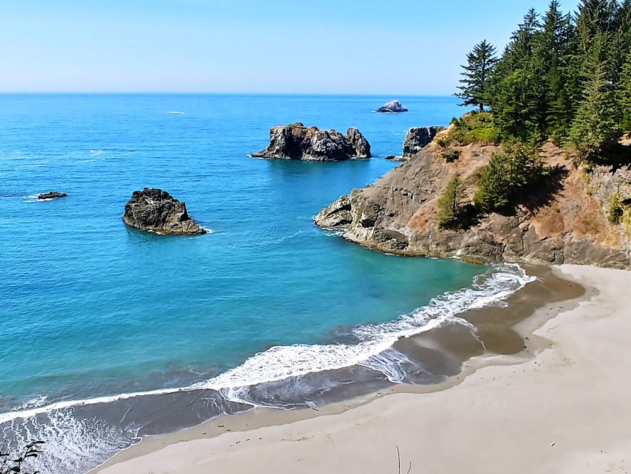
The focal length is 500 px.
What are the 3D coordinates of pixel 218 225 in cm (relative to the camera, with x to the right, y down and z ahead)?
(-1004, -115, 5204)

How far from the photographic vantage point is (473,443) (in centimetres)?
1701

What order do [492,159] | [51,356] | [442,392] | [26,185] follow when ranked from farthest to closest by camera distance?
[26,185]
[492,159]
[51,356]
[442,392]

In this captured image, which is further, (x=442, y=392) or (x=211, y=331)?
(x=211, y=331)

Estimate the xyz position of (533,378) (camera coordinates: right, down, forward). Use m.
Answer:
(9.43, 6.10, 21.27)

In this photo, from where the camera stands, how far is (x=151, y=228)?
49521 mm

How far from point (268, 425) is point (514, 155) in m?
31.4

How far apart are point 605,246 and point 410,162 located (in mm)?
18958

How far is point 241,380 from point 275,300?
10.1m

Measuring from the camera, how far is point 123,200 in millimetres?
61874

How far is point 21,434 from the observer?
61.3ft

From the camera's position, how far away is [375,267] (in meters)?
39.0

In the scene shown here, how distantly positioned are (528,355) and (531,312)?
19.8 feet

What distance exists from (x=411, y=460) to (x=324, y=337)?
36.5 ft

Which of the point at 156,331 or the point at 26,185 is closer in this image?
the point at 156,331

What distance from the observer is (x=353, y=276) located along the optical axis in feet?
121

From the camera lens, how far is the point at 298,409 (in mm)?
20016

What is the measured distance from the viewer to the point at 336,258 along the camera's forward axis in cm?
4142

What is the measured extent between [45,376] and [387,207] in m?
32.2

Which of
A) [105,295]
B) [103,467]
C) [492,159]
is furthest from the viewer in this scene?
[492,159]

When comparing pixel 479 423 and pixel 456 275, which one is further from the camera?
pixel 456 275

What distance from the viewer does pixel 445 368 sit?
2296 centimetres

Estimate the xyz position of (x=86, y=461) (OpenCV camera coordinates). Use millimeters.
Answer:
(-7847, 7721, 17189)
